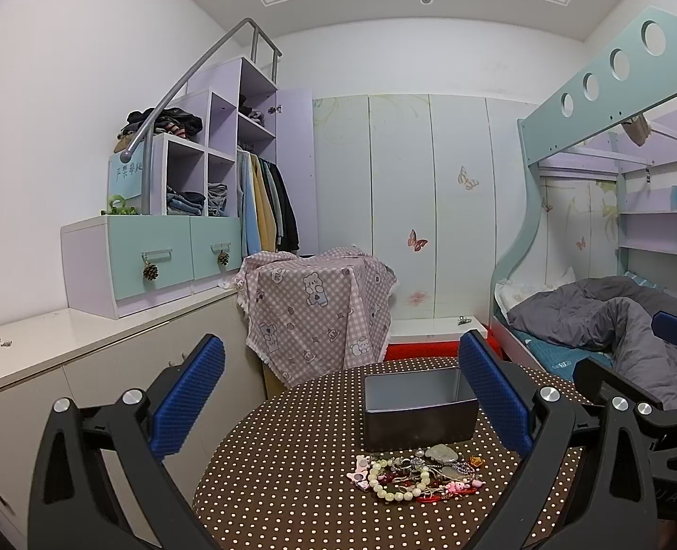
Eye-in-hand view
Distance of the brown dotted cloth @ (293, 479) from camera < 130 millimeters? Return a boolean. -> False
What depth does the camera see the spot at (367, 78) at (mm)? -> Approximately 1621 millimeters.
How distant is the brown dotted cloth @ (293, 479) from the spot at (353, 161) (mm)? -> About 1724 millimeters, straight-line.
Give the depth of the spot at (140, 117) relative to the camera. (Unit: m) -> That's 0.824 meters.
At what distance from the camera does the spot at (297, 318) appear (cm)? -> It's 115.1 centimeters away.
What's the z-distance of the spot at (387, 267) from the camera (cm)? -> About 163.5 centimeters.
